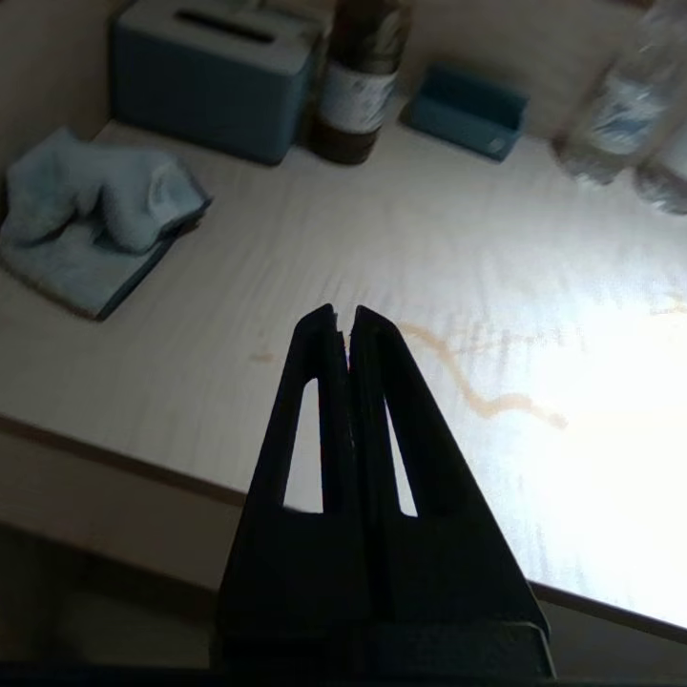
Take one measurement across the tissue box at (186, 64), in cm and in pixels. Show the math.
Real size ≈ 16.1 cm
Opposite edges: (112, 44), (305, 97)
Size in the image = √((305 - 112)² + (97 - 44)²) = 200 px
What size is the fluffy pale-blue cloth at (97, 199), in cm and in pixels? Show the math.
Real size ≈ 12.6 cm
Opposite edges: (23, 279), (146, 148)
Size in the image = √((146 - 23)² + (279 - 148)²) = 180 px
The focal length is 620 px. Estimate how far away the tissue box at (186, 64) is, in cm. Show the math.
Depth = focal length · real size / size in the image = 620 · 16.1 / 200 = 49.9 cm
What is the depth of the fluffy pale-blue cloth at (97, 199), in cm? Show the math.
Depth = focal length · real size / size in the image = 620 · 12.6 / 180 = 43.4 cm
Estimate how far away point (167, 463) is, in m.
0.356
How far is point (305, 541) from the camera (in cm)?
7.9
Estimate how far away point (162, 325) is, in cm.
41.8
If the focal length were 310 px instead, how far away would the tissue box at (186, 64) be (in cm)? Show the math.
Depth = focal length · real size / size in the image = 310 · 16.1 / 200 = 25.0 cm
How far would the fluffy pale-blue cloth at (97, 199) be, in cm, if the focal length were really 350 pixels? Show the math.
Depth = focal length · real size / size in the image = 350 · 12.6 / 180 = 24.5 cm
